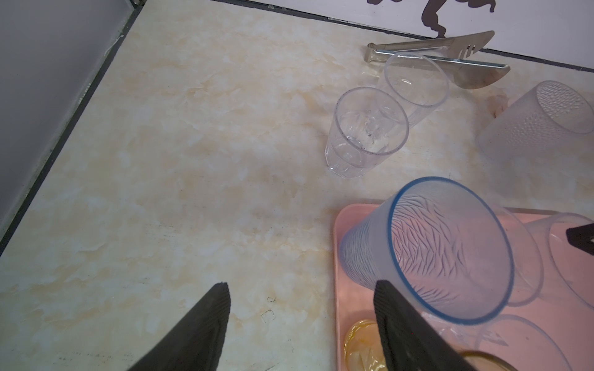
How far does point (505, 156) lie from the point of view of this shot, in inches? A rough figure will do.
I'd estimate 12 in.

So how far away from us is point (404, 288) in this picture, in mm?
119 mm or so.

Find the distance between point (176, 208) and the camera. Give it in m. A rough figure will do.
It's about 0.25 m away.

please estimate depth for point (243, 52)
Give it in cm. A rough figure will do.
36 cm.

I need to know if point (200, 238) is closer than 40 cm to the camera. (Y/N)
Y

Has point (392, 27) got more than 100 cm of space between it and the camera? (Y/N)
N

